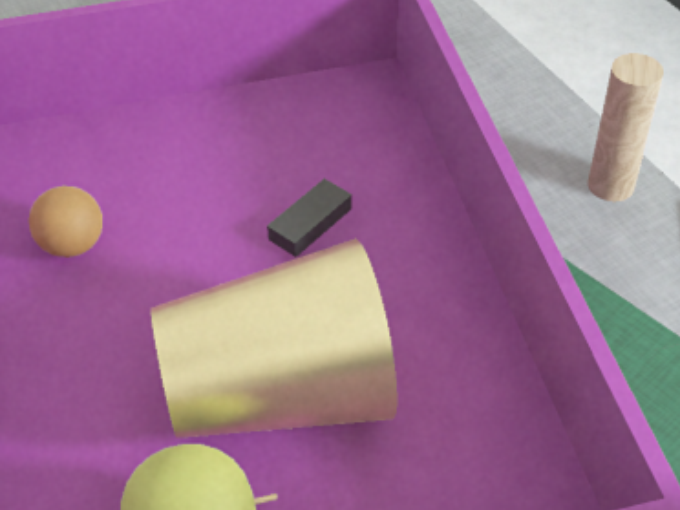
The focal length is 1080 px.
* **closest to lens, the block located at <309, 218> or the cup located at <278, 348>:** the cup
* **distance from camera to pixel <41, 48>:** 65.7 centimetres
* **farthest of the cylinder located at <624, 125> and pixel <216, 326>:** the cylinder located at <624, 125>
* **camera range to pixel <141, 481>:** 45.3 centimetres
